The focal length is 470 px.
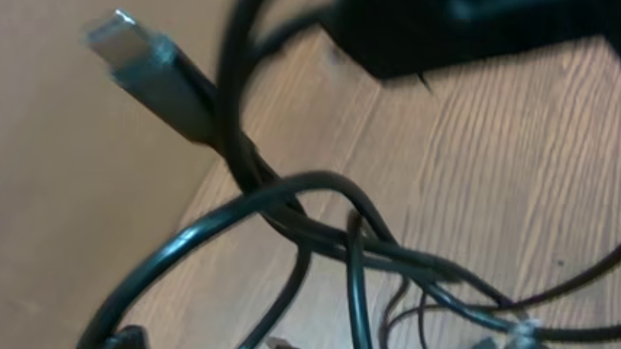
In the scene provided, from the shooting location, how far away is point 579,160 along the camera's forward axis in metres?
0.49

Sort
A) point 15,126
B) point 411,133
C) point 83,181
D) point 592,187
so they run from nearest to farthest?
point 15,126 < point 83,181 < point 592,187 < point 411,133

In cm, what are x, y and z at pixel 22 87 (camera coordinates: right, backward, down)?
(-22.2, -37.4, -6.7)

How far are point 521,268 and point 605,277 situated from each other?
75 mm

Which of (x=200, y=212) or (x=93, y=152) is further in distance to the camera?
(x=200, y=212)

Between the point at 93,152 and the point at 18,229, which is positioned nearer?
the point at 18,229

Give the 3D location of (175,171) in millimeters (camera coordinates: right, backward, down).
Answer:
(-154, -551, -3)

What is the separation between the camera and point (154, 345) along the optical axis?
19.50 inches

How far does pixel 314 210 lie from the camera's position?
21.22 inches

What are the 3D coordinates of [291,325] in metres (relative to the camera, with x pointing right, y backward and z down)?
(-0.018, -0.473, 0.152)

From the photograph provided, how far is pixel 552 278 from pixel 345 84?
34.7 cm

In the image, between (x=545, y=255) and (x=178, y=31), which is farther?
(x=178, y=31)

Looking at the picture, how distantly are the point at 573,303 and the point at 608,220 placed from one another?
97 mm

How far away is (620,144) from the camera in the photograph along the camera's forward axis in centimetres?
49.4

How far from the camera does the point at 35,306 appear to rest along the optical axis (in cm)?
42.3

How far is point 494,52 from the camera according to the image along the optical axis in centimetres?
6.1

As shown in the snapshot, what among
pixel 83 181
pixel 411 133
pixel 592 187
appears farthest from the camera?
pixel 411 133

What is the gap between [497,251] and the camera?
463mm

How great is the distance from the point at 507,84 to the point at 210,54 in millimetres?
361

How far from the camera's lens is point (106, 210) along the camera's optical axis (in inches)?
18.57

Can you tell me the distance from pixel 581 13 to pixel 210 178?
1.850 feet

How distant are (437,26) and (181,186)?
53.2 cm

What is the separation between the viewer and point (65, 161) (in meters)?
0.42
